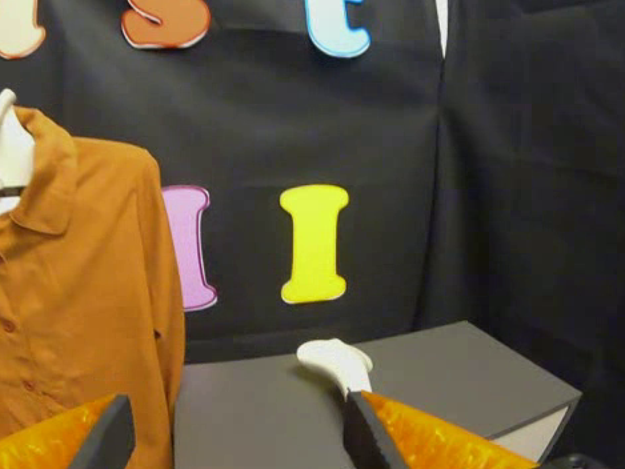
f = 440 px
**Tell me how far into the scene pixel (551, 292) sits, measured from the camera. Roughly is fine. Write numbers in words.**
thirty-one inches

**For this photo, is pixel (492, 60) or pixel (59, 96) closer to the camera?**
pixel (59, 96)

**What's the straight distance from pixel (59, 96) over to pixel (156, 364)? Roughly is fine. Write numbers in words.**
twenty-six inches

**What's the camera depth reading for pixel (156, 364)? Roughly is fine. Write numbers in words.**
nineteen inches

**Can you tell how far pixel (181, 237) is from the camera? Roughly is fine. Write numbers in words.**
thirty-five inches

**dist pixel (551, 292) to pixel (492, 60)? Roughly is fine. Write numbers in words.**
twenty-four inches

**How far apart, point to point, are pixel (195, 297) and pixel (181, 237)? Roughly is fine. Write numbers in words.**
six inches

